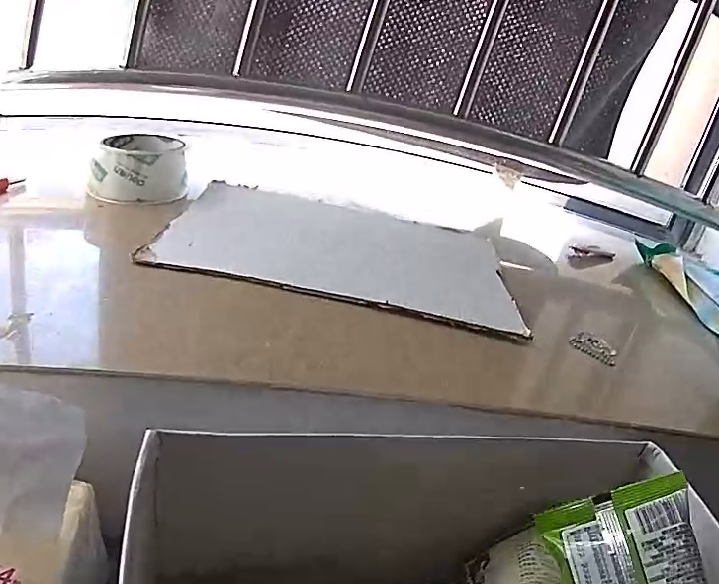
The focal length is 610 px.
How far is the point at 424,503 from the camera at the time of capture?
29.4cm

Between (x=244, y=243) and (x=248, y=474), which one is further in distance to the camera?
(x=244, y=243)

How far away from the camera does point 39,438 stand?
223 mm

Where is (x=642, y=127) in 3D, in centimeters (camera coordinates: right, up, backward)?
(35.6, 23.9, -72.9)

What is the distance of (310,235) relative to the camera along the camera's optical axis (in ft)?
1.62

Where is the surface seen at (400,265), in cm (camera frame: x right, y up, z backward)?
(3.1, 2.1, -47.6)

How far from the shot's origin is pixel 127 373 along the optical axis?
28.5cm

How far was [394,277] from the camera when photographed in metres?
0.45

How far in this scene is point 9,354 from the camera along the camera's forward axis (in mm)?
279

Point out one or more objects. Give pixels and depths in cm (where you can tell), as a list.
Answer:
- white cardboard box (133, 577)
- cardboard sheet (341, 260): 45.6 cm

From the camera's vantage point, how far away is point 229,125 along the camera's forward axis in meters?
0.69

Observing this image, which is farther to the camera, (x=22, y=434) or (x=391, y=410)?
(x=391, y=410)

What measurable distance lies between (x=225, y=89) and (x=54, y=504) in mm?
519

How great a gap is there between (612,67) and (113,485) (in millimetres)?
712

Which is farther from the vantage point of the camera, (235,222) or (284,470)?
(235,222)

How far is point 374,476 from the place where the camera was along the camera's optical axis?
280 millimetres

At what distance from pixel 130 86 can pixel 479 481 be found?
1.836 feet

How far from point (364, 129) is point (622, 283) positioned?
1.104ft
